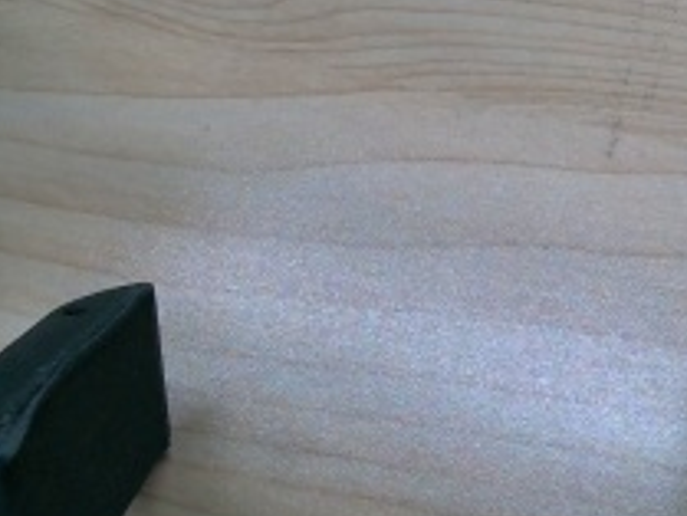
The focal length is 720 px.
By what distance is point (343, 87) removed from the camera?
0.170m

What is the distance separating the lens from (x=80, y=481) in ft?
0.260

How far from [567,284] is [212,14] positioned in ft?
0.372

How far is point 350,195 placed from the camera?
0.517ft

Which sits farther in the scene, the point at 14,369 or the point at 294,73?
the point at 294,73

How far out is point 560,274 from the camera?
0.463ft

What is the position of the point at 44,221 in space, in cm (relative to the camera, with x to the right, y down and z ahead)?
(-6.7, -0.8, 16.7)

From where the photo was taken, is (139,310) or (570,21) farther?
(570,21)

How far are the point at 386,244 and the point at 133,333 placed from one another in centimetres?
7.0

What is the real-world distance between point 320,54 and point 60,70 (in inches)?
2.60

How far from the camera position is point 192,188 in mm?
165

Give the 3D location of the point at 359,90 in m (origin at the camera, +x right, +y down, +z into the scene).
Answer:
(0.004, -0.039, 0.169)

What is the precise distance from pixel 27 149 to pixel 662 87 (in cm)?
14.9

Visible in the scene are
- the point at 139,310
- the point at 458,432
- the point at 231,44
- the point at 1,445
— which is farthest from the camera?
the point at 231,44

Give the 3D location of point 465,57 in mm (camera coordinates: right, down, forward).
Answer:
(29, -47, 168)

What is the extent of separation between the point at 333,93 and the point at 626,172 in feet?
0.227

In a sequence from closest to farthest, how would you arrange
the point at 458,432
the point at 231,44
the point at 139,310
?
the point at 139,310, the point at 458,432, the point at 231,44

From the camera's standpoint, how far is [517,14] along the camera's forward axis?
17.1 cm

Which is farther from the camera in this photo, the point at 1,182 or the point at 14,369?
the point at 1,182

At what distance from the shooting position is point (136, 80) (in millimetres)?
181

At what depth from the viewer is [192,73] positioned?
0.180 metres

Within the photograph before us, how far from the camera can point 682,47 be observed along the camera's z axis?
160 millimetres

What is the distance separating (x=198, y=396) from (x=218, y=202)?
44 mm
